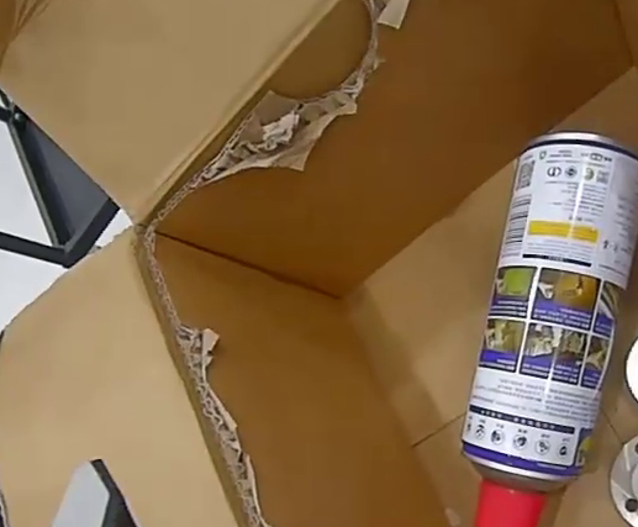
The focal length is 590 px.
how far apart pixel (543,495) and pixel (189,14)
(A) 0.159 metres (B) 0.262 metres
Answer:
B
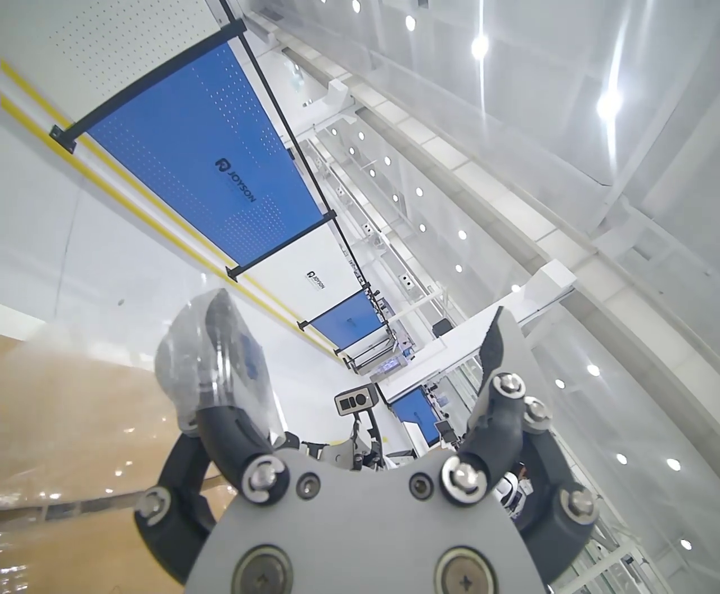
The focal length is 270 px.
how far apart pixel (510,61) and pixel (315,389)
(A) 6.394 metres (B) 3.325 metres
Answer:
A
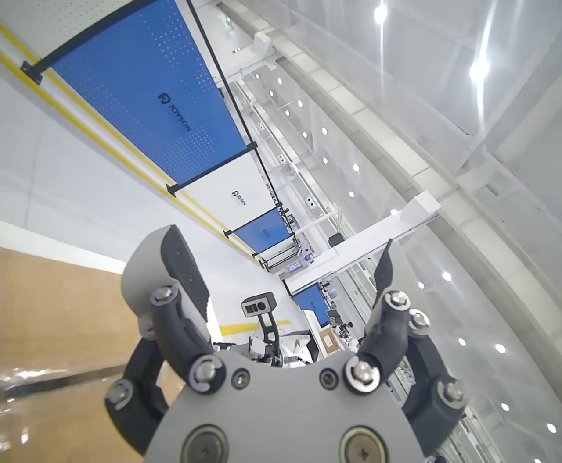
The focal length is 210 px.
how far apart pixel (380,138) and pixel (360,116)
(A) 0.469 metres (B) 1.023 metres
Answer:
B
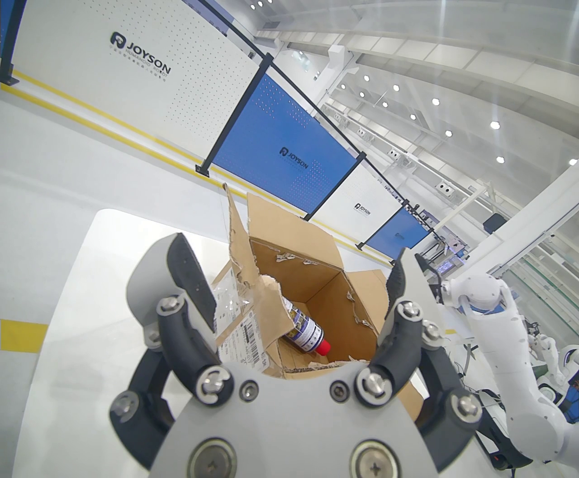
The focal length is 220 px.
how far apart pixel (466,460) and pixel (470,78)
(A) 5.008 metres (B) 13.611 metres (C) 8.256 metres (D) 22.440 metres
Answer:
C
